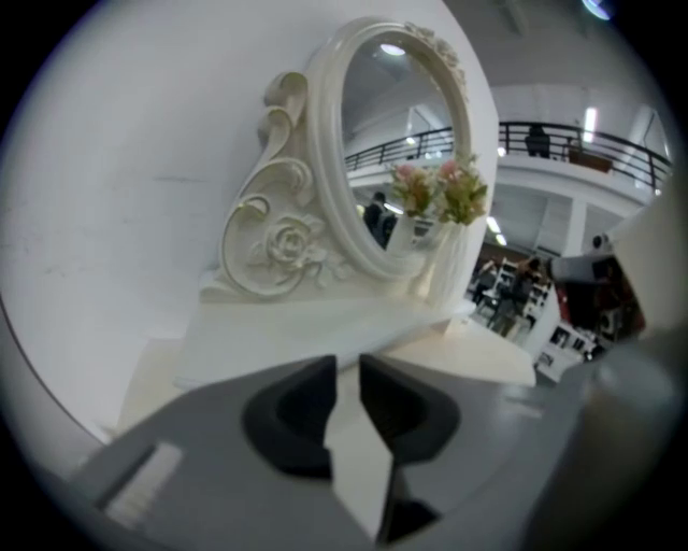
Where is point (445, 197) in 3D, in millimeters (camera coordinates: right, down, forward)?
(224, -174, 304)

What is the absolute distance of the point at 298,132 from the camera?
15.9cm

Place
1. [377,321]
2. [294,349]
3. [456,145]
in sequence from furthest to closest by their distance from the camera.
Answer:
1. [456,145]
2. [377,321]
3. [294,349]

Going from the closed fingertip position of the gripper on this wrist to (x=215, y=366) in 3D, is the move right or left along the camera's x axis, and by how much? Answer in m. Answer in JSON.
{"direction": "left", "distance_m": 0.123}

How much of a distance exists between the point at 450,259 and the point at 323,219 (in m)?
0.299

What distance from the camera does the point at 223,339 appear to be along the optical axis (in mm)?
143

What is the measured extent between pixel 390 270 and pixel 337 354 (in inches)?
8.44

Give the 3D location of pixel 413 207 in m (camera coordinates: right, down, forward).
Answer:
(0.183, -0.184, 0.394)

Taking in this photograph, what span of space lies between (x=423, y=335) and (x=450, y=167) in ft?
1.360

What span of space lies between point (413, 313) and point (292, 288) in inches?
9.84

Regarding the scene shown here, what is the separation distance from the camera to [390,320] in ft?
0.917

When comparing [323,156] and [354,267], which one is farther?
[354,267]

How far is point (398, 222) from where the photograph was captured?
46.1 cm

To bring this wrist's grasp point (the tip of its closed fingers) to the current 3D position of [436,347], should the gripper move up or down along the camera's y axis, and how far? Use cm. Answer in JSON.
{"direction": "down", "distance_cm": 13.1}

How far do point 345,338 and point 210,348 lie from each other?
15.5cm

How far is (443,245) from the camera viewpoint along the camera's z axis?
0.358m

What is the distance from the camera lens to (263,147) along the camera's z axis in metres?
0.174

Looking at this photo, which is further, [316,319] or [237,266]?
[316,319]

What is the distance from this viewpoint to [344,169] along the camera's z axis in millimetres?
202

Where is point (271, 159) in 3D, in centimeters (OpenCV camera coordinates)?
(-8.8, -14.1, 16.2)

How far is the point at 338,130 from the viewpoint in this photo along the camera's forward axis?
17.7cm

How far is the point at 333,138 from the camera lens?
0.180 metres

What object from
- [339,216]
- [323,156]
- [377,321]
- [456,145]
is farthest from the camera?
[456,145]

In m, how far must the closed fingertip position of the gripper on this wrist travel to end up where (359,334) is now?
0.112

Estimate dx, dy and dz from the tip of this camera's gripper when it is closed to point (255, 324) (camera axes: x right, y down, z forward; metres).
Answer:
(-0.119, 0.007, 0.073)

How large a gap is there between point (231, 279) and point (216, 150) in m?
0.173

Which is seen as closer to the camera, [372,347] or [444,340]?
[372,347]
